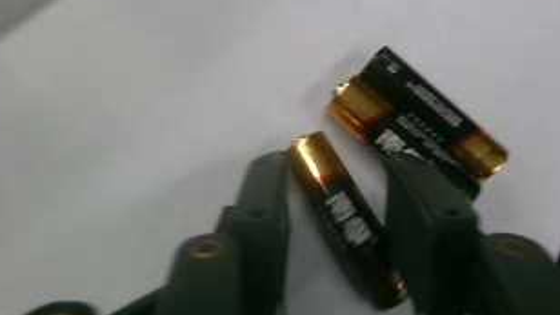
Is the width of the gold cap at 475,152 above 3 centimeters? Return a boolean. false
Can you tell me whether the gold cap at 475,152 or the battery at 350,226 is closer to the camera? the battery
